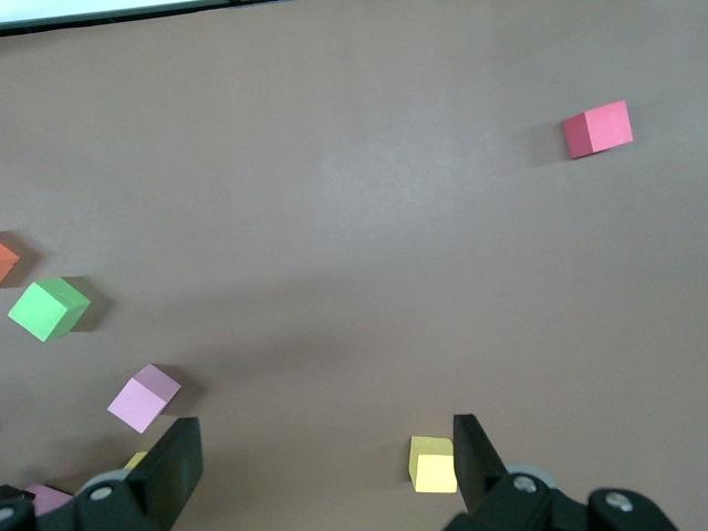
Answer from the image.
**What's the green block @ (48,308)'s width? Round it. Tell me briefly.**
The estimated width of the green block @ (48,308) is 8 cm.

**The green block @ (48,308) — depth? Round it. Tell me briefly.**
The green block @ (48,308) is at a depth of 58 cm.

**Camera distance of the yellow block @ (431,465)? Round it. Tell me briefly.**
Looking through the camera, the yellow block @ (431,465) is about 63 cm away.

